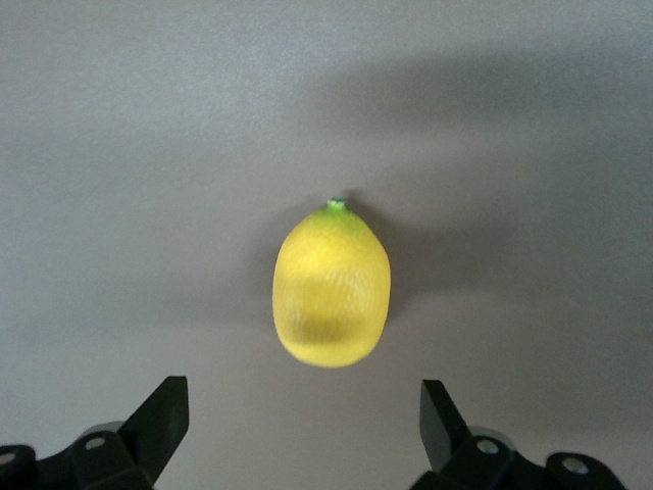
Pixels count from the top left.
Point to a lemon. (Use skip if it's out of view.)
(332,286)
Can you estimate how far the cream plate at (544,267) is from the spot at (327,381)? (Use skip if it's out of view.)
skip
